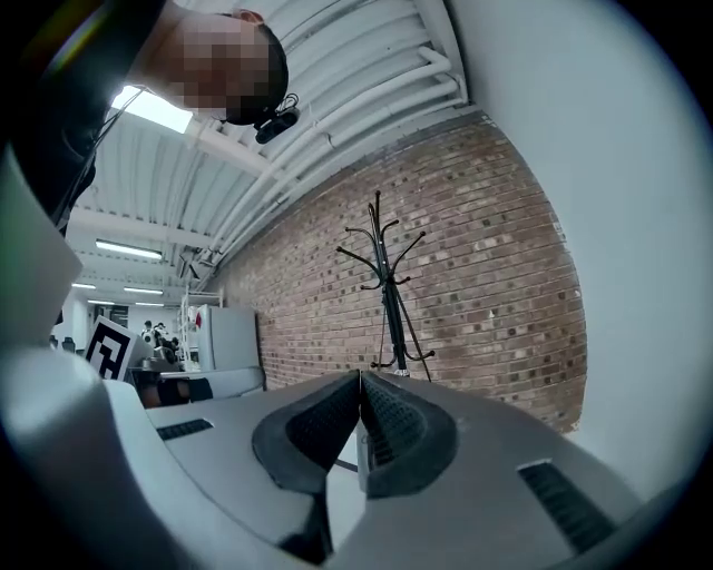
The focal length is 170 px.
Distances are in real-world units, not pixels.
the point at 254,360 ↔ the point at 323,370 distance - 97.0 cm.
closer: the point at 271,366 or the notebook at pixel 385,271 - Not found.
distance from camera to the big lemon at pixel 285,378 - No big lemon in view.
